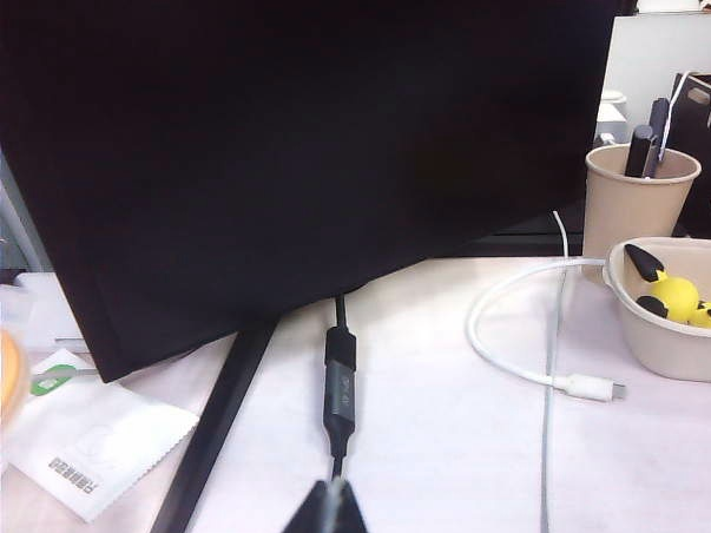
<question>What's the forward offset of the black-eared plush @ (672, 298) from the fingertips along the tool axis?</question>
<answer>23 centimeters</answer>
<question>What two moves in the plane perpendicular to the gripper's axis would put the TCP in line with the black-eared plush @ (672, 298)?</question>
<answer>right by 19 centimeters, then down by 9 centimeters</answer>
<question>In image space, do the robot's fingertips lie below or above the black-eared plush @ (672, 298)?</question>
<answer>below</answer>
